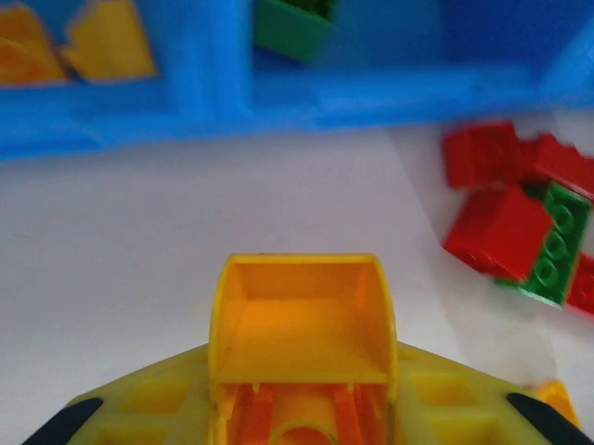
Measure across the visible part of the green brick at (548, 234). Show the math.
True size ≈ 6.3 cm
Opposite edges: (529, 295), (564, 187)
Size in the image = √((564 - 529)² + (295 - 187)²) = 114 px
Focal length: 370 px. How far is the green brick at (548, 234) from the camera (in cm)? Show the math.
Depth = focal length × true size / size in the image = 370 × 6.3 / 114 = 20.4 cm
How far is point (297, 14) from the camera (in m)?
0.15
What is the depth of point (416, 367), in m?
0.07
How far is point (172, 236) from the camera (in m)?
0.18
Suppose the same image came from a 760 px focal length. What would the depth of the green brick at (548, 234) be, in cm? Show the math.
Depth = focal length × true size / size in the image = 760 × 6.3 / 114 = 42.0 cm
